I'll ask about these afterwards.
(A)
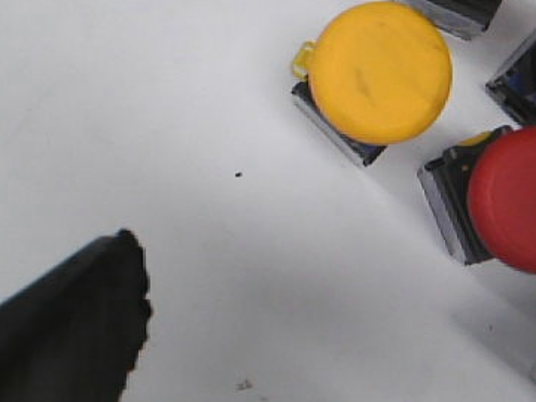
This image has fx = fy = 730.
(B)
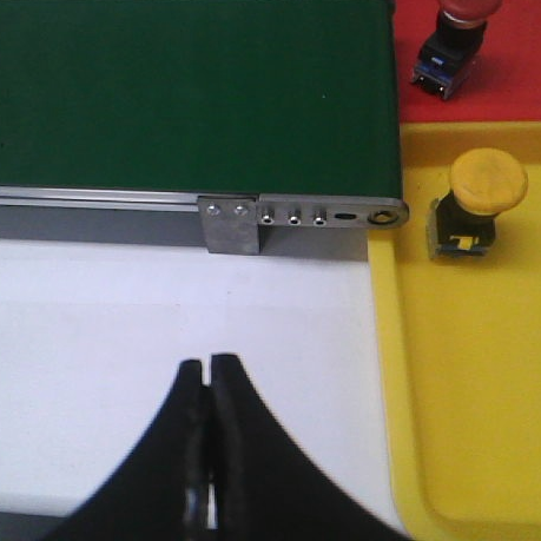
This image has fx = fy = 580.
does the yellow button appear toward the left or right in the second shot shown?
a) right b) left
a
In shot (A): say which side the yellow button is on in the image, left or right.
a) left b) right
b
